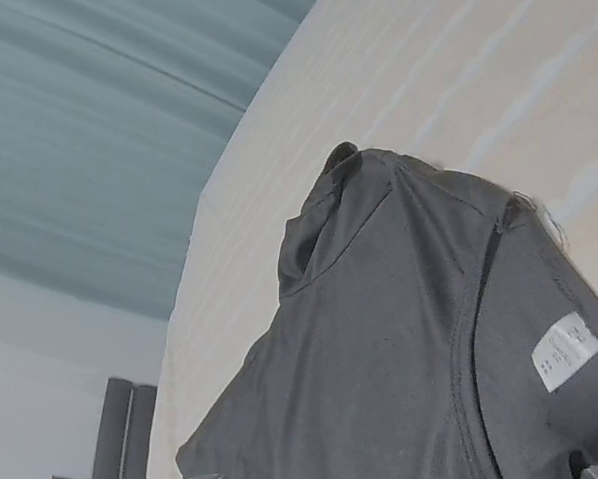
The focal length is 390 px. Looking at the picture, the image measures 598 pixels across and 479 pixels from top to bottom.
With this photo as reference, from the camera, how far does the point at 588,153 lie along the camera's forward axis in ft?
0.496

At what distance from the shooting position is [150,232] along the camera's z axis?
7.126ft

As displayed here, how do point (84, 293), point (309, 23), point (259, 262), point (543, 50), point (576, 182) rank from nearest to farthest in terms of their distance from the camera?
point (576, 182) → point (543, 50) → point (259, 262) → point (309, 23) → point (84, 293)

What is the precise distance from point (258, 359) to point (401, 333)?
209mm

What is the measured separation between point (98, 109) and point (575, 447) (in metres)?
1.952

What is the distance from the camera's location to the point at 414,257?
23.3 centimetres

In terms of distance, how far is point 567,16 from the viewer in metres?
0.190

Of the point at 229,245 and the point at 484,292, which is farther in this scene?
the point at 229,245

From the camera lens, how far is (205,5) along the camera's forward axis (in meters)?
1.373

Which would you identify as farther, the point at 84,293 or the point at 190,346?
the point at 84,293

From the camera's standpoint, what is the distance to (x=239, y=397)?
41.2 centimetres

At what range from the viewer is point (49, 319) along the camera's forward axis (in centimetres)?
227.7

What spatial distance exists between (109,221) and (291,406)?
2080 millimetres

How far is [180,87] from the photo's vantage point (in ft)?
5.242

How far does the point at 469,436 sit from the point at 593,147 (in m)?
0.153

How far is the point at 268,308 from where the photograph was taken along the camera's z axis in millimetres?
439

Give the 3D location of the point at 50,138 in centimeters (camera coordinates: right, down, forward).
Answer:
(-117.6, -48.4, 172.2)

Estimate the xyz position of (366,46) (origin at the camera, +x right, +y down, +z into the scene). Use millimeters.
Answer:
(80, -259, 491)

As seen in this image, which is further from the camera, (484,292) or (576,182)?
(484,292)

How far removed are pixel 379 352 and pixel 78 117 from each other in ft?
6.172

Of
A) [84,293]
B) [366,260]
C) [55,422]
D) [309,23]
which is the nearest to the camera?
[366,260]

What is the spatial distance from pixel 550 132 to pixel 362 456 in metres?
0.220

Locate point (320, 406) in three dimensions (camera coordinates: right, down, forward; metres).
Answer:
(0.012, 0.122, 0.271)
